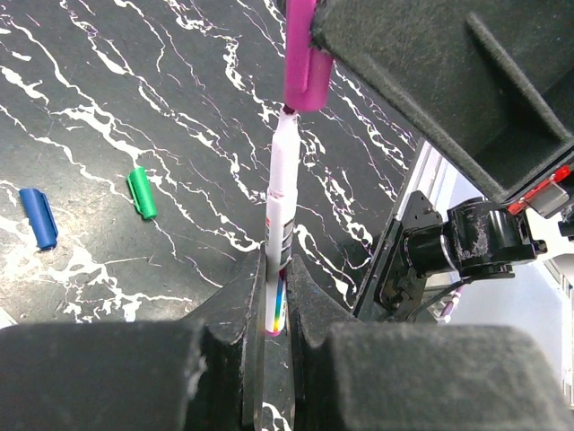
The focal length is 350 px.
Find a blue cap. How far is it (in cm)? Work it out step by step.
Location: (37, 206)
Edges: (30, 189), (50, 247)
Size in pixels = sqrt((50 - 30)^2 + (247 - 189)^2) = 61 px
True size: about 4.2 cm
Distance = focal length * true size / size in pixels = 350 * 4.2 / 61 = 24.1 cm
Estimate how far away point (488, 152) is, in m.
0.106
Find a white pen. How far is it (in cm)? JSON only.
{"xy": [285, 144], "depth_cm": 9.8}
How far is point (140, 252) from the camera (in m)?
0.276
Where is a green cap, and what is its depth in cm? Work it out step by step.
Location: (138, 183)
Edges: (134, 170), (149, 218)
Size in pixels = sqrt((149 - 134)^2 + (218 - 170)^2) = 50 px
True size: about 4.1 cm
Distance = focal length * true size / size in pixels = 350 * 4.1 / 50 = 28.7 cm
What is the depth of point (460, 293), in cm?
51.9
